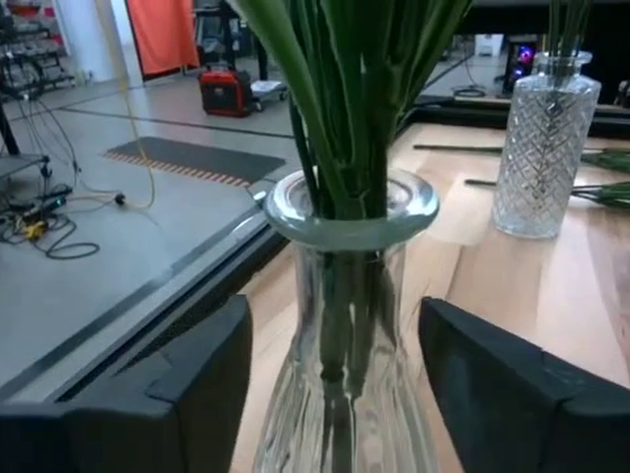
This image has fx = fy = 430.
(1) Suppose a robot drags the diamond-cut vase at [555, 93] a little to the left. Relative to the image, is that toward the centre or away from the centre? Format: JSON
Solution: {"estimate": "toward the centre"}
(2) Does the diamond-cut vase come before or after the image centre in a left-to-right scan? Format: JSON
Solution: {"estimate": "after"}
